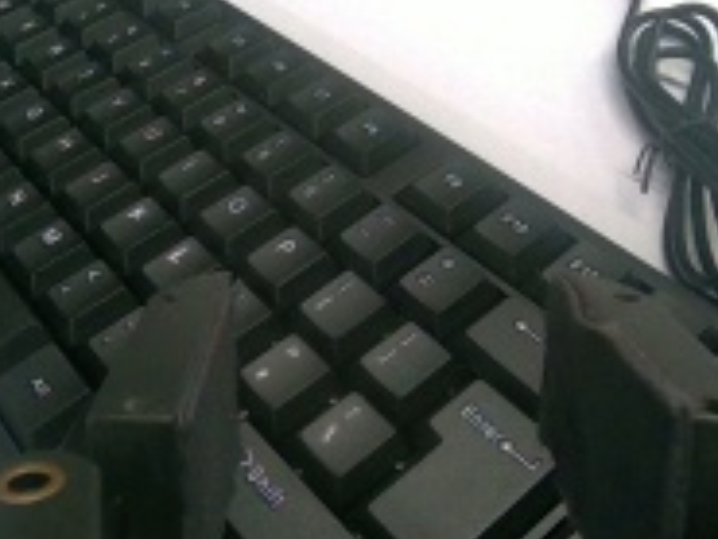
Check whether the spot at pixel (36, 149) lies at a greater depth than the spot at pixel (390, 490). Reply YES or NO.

YES

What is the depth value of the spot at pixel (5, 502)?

65 mm

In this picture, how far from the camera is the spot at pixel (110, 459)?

71 mm

